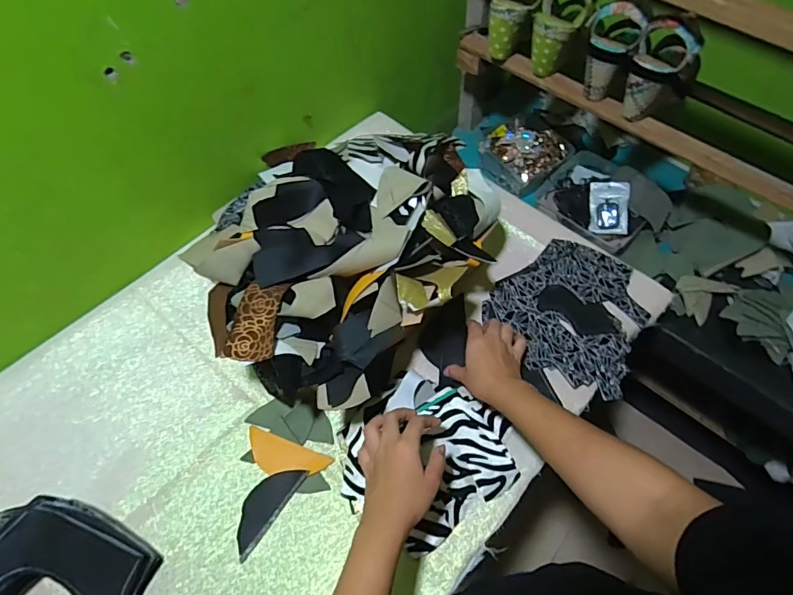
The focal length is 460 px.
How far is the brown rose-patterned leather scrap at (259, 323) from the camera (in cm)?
48.9
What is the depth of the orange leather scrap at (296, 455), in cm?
55.9
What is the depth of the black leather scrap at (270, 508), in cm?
53.7
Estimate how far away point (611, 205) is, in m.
0.873
